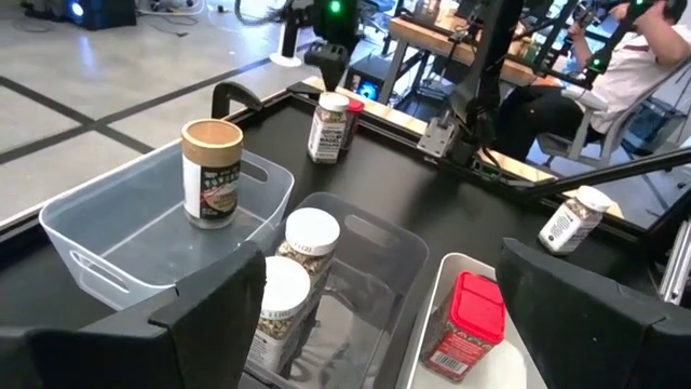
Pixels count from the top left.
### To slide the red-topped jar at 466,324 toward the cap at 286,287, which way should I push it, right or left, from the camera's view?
left

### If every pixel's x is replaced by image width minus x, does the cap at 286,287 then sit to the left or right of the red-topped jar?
right

